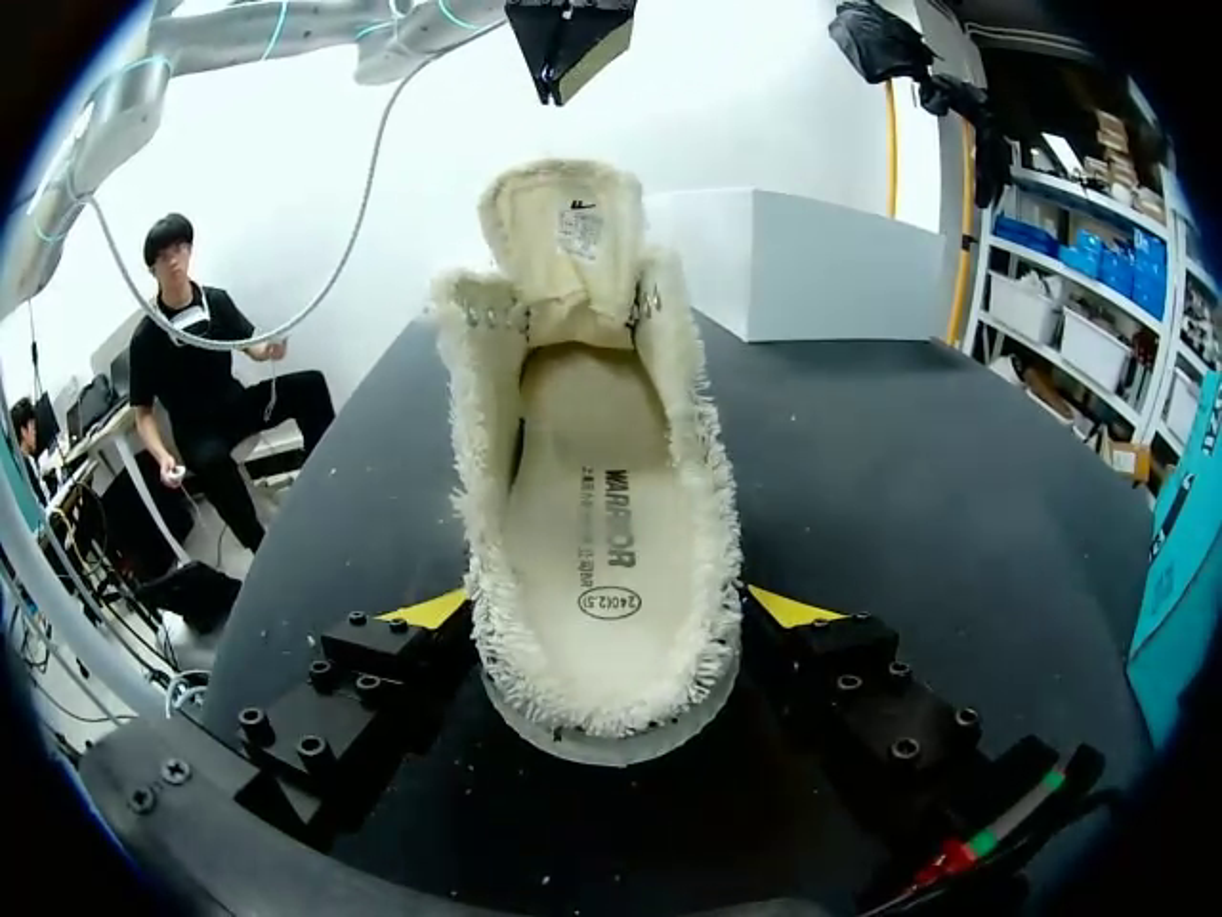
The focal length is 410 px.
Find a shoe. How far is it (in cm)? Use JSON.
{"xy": [608, 639], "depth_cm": 9.6}
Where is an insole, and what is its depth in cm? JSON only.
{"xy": [600, 533], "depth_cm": 12.5}
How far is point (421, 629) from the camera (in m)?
0.078
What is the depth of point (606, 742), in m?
0.074
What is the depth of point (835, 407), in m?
0.244
